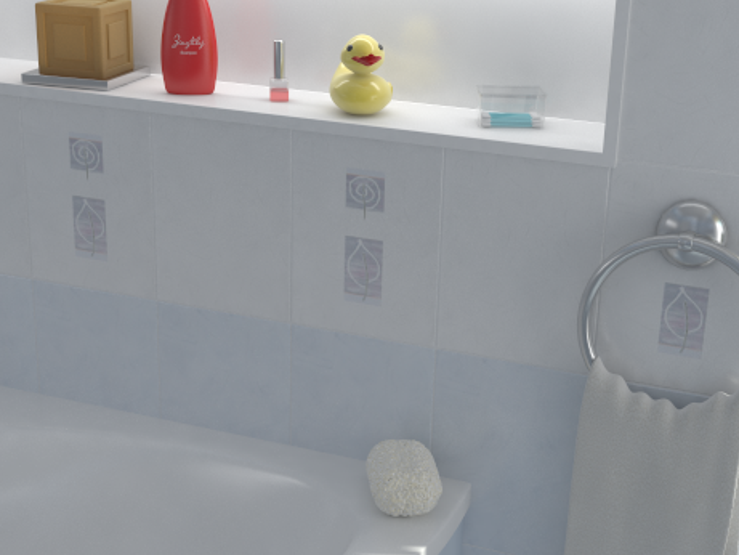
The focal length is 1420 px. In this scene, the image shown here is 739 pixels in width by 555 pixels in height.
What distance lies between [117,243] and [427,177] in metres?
0.58

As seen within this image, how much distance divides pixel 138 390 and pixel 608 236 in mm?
897

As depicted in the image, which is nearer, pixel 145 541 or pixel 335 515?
pixel 335 515

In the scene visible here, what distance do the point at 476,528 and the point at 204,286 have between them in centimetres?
60

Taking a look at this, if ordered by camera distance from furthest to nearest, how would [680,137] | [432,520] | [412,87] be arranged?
[412,87]
[432,520]
[680,137]

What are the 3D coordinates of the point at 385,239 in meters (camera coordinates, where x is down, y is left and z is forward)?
(-0.06, -0.02, 2.22)

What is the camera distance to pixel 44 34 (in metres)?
2.40

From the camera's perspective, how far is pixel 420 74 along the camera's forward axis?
233 centimetres

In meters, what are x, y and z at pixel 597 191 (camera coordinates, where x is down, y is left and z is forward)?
(-0.12, -0.33, 2.06)

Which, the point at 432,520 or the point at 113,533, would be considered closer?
the point at 432,520

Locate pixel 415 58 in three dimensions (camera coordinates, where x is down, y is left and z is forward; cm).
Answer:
(-35, -7, 232)

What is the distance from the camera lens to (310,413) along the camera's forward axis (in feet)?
7.74

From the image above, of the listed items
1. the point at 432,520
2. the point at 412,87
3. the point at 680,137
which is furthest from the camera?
the point at 412,87

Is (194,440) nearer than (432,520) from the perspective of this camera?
No

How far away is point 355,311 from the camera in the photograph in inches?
89.5

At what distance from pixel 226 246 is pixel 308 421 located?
0.32 metres

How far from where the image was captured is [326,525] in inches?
87.7

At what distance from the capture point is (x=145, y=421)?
2.47 m

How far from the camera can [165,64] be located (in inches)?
92.2

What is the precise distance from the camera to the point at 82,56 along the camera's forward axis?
7.83ft

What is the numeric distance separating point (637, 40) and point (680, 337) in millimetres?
430

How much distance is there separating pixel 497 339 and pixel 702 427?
0.35m

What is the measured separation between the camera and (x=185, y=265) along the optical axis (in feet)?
7.80
